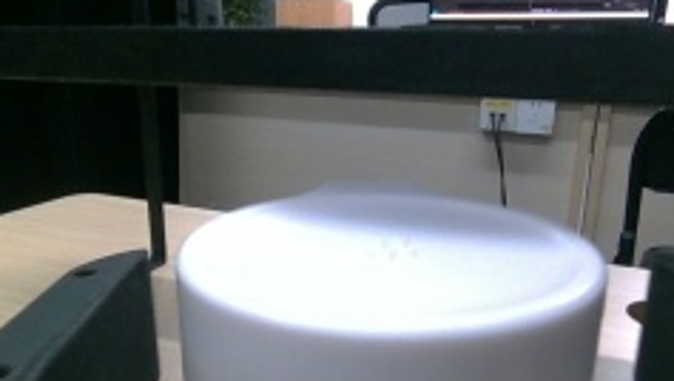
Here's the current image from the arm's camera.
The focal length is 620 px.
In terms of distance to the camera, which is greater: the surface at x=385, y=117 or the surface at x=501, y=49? The surface at x=385, y=117
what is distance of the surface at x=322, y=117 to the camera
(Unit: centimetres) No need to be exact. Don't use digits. One hundred seventy-six centimetres
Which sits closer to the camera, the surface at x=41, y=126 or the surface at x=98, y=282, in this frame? The surface at x=98, y=282
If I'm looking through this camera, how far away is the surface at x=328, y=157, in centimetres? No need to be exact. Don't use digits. One hundred seventy-eight centimetres
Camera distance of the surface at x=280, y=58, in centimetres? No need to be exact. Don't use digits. Seventeen centimetres
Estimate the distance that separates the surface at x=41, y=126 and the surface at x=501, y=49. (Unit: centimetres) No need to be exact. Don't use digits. One hundred sixty-one centimetres
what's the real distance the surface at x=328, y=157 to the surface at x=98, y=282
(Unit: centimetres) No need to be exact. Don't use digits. One hundred seventy centimetres
